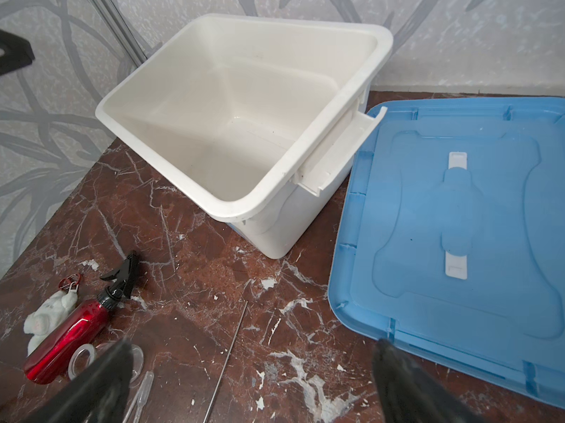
Prompt: To move the view from the blue lid over to the plush keychain, should the camera pan left or right?
Response: left

Prompt: To stack the plush keychain on top of the blue lid, which way across the picture must the plush keychain be moved, left or right?
Response: right

Prompt: Would pushing the red spray bottle seen at (47, 363) toward the gripper mean moving it rightward in the camera's view?
Response: yes

Prompt: If pixel size alone were used to judge real size, would that method underestimate or overestimate the blue lid relative to the plush keychain?
Response: overestimate

Prompt: With one ping from a sonar on the camera, would it pick up the echo off the blue lid after the one off the plush keychain?
Response: no

